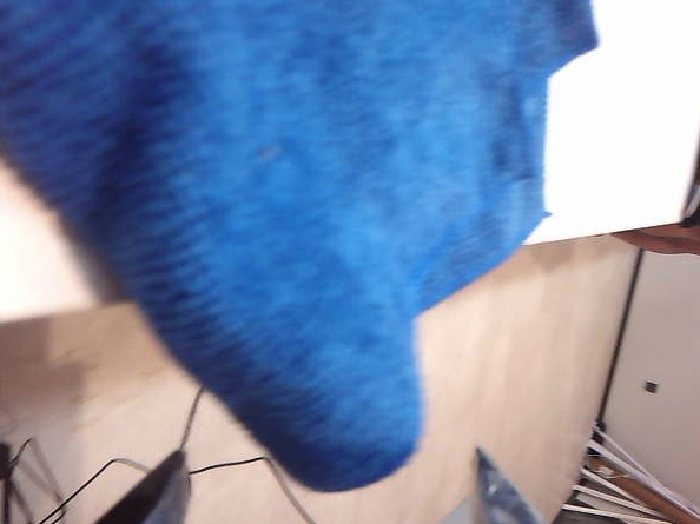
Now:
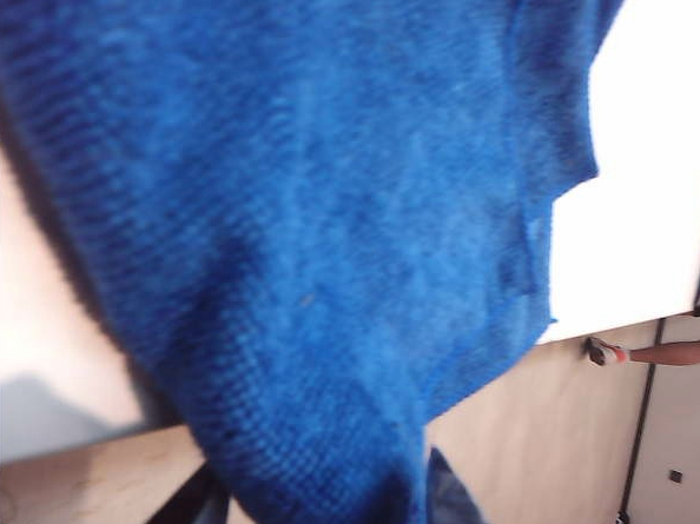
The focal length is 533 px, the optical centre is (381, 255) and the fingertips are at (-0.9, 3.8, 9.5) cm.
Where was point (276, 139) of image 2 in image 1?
out of view
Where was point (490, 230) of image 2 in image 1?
[482, 103]
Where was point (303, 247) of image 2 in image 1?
[263, 89]
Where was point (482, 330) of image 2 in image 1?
[475, 217]
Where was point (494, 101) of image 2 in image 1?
out of view
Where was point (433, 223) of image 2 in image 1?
[417, 84]
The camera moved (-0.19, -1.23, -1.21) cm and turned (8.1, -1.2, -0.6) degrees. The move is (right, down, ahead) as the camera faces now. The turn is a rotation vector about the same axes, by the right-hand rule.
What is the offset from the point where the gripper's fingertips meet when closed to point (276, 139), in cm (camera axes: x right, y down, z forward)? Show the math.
Same point in image 1: out of view, so can't triangulate
Depth by eye ≈ 8.0 cm
Right of the camera = (x − centre x) × depth / focal length = (276 − 381) × 8.0 / 533 = -1.6 cm
Down from the camera = (y − centre y) × depth / focal length = (139 − 255) × 8.0 / 533 = -1.7 cm
From the fingertips = (right, down, depth) − fingertips = (-1.6, -1.7, 8.0) − (-0.9, 3.8, 9.5) = (-0.7, -5.5, -1.5) cm
Between the fingers? no
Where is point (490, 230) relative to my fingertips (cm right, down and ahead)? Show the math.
Same point in image 1: (482, 103)
Lens distortion: small
Corrected for the turn = (482, 103) rotated by (-8.1, 1.2, 0.6) degrees = (492, 182)
Disparity in y = 182 − 230 = -48 px
Pixels from centre = 182 − 255 = -73 px
Depth = (focal length × move down − pixels from centre × move ahead) / disparity = (533 × (-1.23) − (-73) × (-1.21)) / (-48) = (-655.59 − 88.33) / (-48) = -743.92 / (-48) = 15.5 cm
Right of the camera = (x − centre x) × depth / focal length = (490 − 381) × 15.5 / 533 = 3.2 cm
Down from the camera = (y − centre y) × depth / focal length = (230 − 255) × 15.5 / 533 = -0.7 cm
From the fingertips = (right, down, depth) − fingertips = (3.2, -0.7, 15.5) − (-0.9, 3.8, 9.5) = (4.1, -4.5, 6.0) cm
Between the fingers? no
